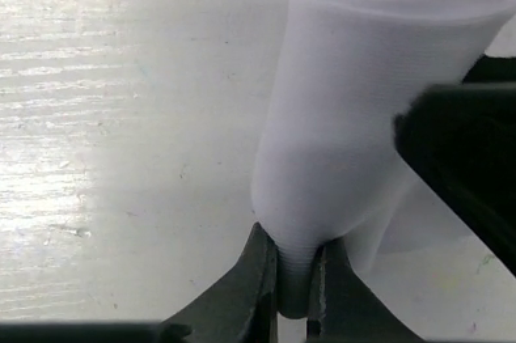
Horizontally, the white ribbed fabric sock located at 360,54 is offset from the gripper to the right.
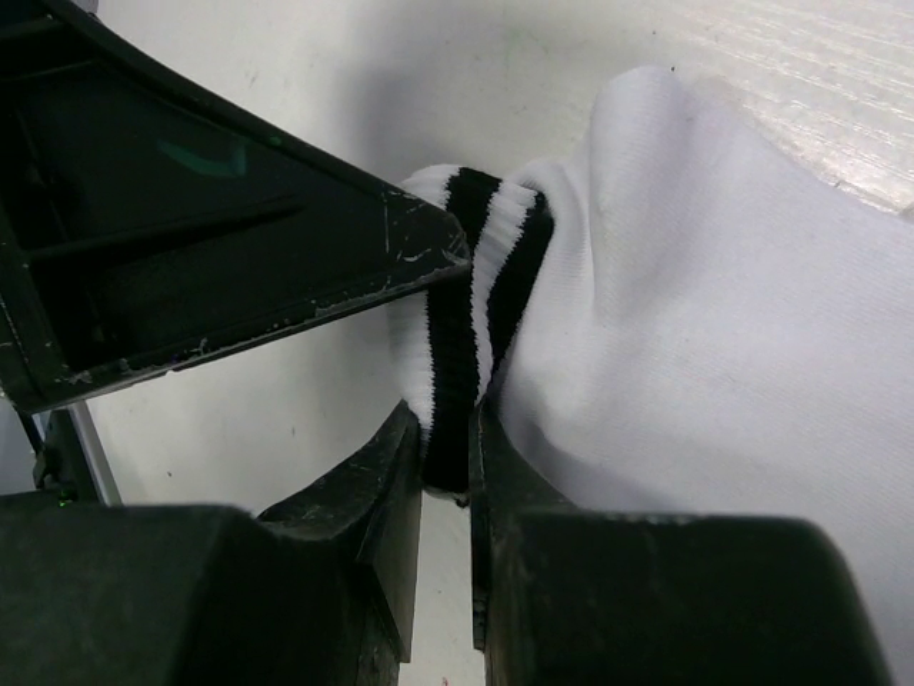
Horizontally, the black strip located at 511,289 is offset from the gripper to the right.
